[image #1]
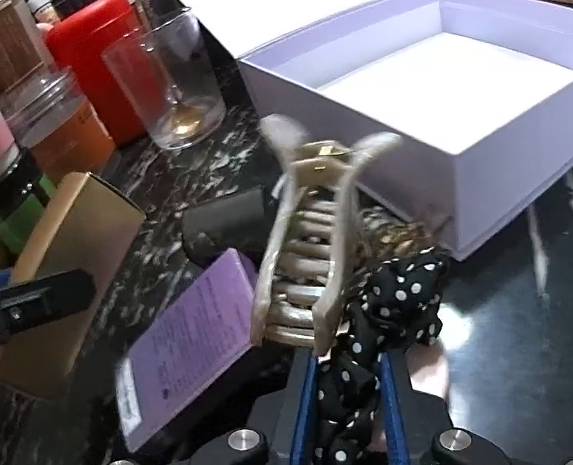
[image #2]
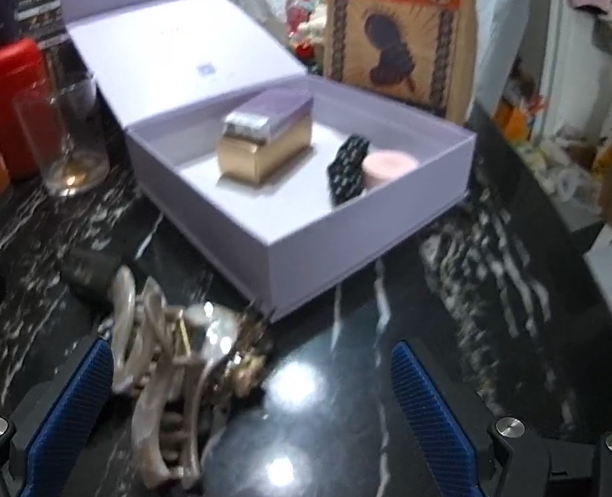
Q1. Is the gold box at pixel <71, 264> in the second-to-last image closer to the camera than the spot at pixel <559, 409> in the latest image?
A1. Yes

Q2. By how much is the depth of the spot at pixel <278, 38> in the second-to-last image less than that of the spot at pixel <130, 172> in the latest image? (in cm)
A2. 9.0cm

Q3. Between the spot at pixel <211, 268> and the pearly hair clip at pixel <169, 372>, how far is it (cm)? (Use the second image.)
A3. 12.5cm

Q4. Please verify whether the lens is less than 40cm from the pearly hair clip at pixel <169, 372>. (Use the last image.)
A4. Yes

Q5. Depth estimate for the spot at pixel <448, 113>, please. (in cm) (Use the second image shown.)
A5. 39.6cm

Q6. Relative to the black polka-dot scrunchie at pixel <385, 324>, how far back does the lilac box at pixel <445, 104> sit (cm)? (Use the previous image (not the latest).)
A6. 15.1cm

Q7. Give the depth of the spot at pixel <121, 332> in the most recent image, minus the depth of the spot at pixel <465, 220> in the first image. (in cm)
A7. 3.0cm

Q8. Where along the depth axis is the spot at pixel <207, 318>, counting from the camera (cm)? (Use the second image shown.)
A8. 19.2cm

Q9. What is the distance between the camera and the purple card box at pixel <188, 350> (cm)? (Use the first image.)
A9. 15.9cm

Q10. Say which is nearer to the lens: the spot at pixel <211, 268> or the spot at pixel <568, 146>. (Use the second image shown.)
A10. The spot at pixel <211, 268>

